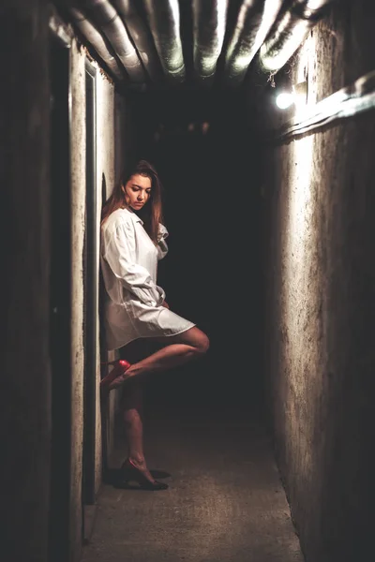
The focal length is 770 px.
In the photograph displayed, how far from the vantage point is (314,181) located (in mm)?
4523

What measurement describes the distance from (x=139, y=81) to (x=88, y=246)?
6.77 feet

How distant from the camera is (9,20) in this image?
2.81 m

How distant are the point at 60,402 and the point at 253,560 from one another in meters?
1.66

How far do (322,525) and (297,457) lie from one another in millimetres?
1111

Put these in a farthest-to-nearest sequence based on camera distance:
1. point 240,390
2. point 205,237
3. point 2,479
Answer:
point 205,237 → point 240,390 → point 2,479

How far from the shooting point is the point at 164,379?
9781 mm

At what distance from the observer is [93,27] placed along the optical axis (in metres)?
4.48

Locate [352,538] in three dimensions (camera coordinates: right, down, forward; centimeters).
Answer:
(73, 114, 339)

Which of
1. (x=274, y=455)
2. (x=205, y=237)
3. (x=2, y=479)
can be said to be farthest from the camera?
(x=205, y=237)

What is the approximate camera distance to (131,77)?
257 inches

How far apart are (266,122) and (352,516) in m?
5.34

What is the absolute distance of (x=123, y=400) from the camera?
624cm

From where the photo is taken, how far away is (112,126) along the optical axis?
23.3 feet

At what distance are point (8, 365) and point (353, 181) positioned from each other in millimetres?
1704

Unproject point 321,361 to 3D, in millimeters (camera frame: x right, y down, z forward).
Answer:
(740, 444, 4242)

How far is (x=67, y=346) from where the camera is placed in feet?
13.5

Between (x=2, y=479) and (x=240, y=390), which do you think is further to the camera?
(x=240, y=390)

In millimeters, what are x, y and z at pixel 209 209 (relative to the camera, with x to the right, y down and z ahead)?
(332, -1082, 11555)

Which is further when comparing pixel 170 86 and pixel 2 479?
pixel 170 86

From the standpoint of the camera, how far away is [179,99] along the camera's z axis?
11.7 metres

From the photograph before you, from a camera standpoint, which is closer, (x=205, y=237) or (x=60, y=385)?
(x=60, y=385)

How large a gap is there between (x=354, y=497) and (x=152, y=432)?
14.5 feet
